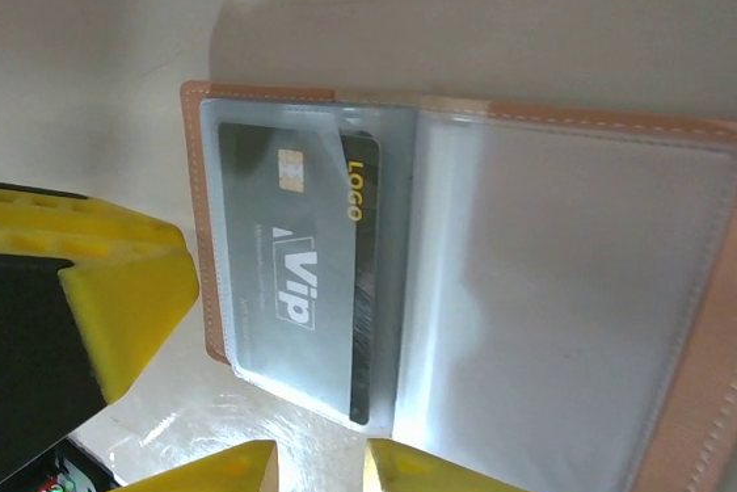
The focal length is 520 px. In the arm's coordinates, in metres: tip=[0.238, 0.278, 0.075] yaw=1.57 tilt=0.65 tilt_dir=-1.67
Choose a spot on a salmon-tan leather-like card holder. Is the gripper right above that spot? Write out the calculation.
Salmon-tan leather-like card holder: pixel (567, 326)
Spot straight below the gripper: (441, 351)
Gap right in the picture ≈ 0.027 m
Gap up in the picture ≈ 0.015 m
Picture right, in the arm's axes = (cos(yaw), sin(yaw)) = (cos(1.57), sin(1.57)) = (0.001, 1.000)
Picture up, in the arm's axes = (-sin(yaw), cos(yaw)) = (-1.000, 0.001)
Move = gap right × picture right + gap up × picture up = 0.027 × (0.001, 1.000) + 0.015 × (-1.000, 0.001) = (-0.015, 0.027) m
Target = tip + move = (0.238, 0.278) + (-0.015, 0.027) = (0.223, 0.305) m
Distance to move = √((-0.015)² + 0.027²) = 0.031 m
Lined up (within 0.02 m)? 0.031 ≥ 0.02, so no
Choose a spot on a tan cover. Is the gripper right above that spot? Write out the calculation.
Tan cover: pixel (691, 444)
Spot straight below the gripper: (441, 351)
Gap right in the picture ≈ 0.054 m
Gap up in the picture ≈ -0.003 m
Picture right, in the arm's axes = (cos(yaw), sin(yaw)) = (cos(1.57), sin(1.57)) = (0.001, 1.000)
Picture up, in the arm's axes = (-sin(yaw), cos(yaw)) = (-1.000, 0.001)
Move = gap right × picture right + gap up × picture up = 0.054 × (0.001, 1.000) + (-0.003) × (-1.000, 0.001) = (0.003, 0.054) m
Target = tip + move = (0.238, 0.278) + (0.003, 0.054) = (0.241, 0.332) m
Distance to move = √(0.003² + 0.054²) = 0.054 m
Lined up (within 0.02 m)? 0.054 ≥ 0.02, so no
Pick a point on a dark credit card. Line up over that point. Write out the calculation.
Dark credit card: pixel (300, 201)
Spot straight below the gripper: (441, 351)
Gap right in the picture ≈ -0.041 m
Gap up in the picture ≈ 0.033 m
Picture right, in the arm's axes = (cos(yaw), sin(yaw)) = (cos(1.57), sin(1.57)) = (0.001, 1.000)
Picture up, in the arm's axes = (-sin(yaw), cos(yaw)) = (-1.000, 0.001)
Move = gap right × picture right + gap up × picture up = -0.041 × (0.001, 1.000) + 0.033 × (-1.000, 0.001) = (-0.033, -0.041) m
Target = tip + move = (0.238, 0.278) + (-0.033, -0.041) = (0.205, 0.237) m
Distance to move = √((-0.033)² + (-0.041)²) = 0.053 m
Lined up before the move (within 0.02 m)? 0.053 ≥ 0.02, so no
